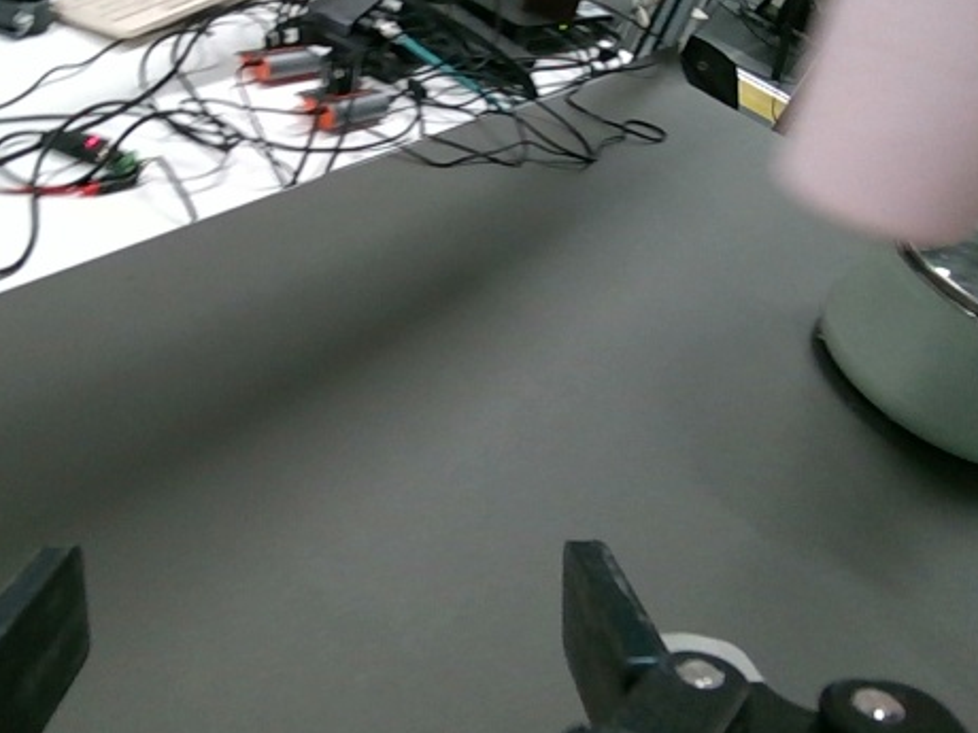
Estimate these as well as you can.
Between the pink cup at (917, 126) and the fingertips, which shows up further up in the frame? The pink cup at (917, 126)
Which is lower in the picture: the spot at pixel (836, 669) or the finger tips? The spot at pixel (836, 669)
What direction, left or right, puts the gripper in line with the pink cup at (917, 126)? Right
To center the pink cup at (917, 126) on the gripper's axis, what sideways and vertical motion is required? 16.3 cm to the right; 10.1 cm up
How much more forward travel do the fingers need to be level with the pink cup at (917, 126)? 7.7 cm
